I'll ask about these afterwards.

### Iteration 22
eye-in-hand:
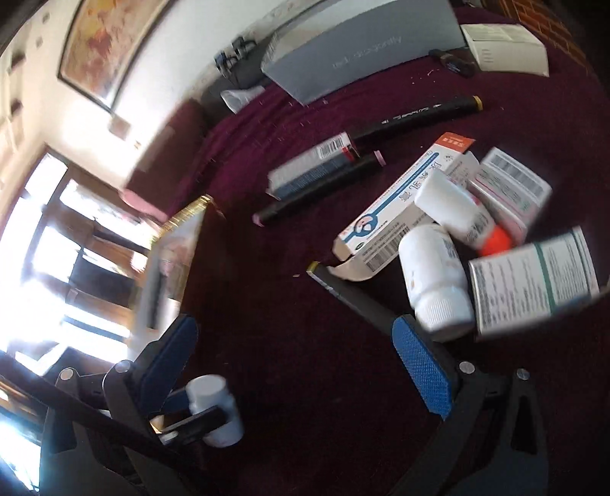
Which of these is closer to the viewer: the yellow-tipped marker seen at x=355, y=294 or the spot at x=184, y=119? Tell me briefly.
That would be the yellow-tipped marker seen at x=355, y=294.
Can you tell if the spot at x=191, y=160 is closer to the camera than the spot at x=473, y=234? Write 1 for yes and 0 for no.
0
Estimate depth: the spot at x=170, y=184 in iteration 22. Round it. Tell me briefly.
Around 130 centimetres.
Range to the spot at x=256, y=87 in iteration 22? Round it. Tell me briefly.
The camera is 115 centimetres from the spot at x=256, y=87 in iteration 22.

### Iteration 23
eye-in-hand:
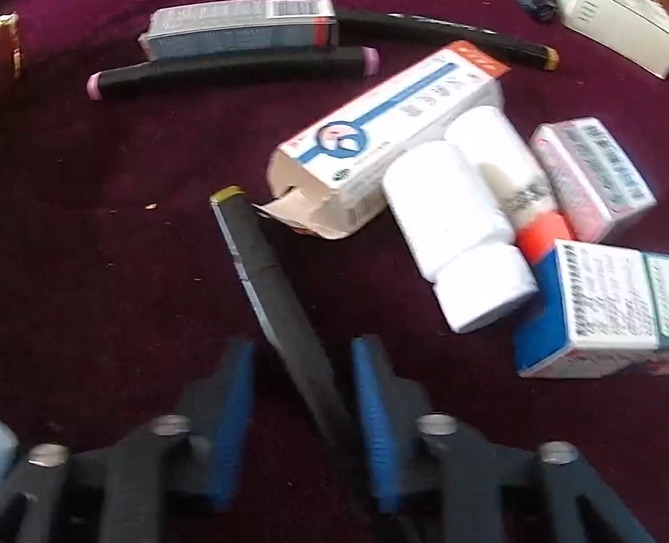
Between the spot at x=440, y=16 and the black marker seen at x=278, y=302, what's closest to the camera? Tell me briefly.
The black marker seen at x=278, y=302 is nearer the lens.

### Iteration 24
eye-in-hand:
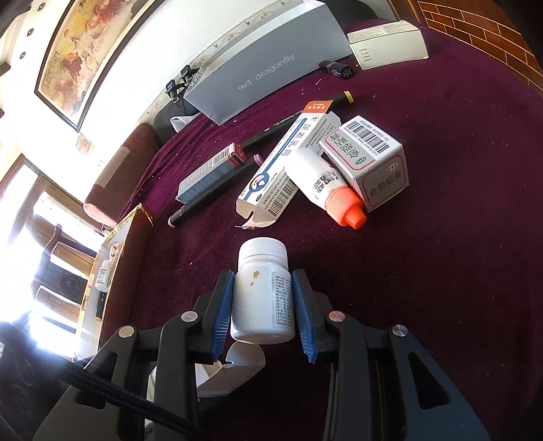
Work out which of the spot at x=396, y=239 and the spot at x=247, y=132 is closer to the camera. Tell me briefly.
the spot at x=396, y=239
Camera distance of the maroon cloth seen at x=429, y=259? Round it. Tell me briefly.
The maroon cloth seen at x=429, y=259 sits about 9 centimetres away.
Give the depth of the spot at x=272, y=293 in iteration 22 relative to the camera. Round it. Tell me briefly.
Roughly 21 centimetres from the viewpoint.
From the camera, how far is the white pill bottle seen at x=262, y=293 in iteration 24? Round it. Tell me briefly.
It's roughly 10 centimetres from the lens.
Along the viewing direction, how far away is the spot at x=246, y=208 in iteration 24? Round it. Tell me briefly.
Looks like 17 centimetres.
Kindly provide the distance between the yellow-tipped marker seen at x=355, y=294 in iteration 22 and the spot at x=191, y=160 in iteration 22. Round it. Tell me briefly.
I get 160 centimetres.
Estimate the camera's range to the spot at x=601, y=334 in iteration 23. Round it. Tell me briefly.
Roughly 10 centimetres from the viewpoint.
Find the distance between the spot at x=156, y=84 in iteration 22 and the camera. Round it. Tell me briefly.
I'd say 133 centimetres.
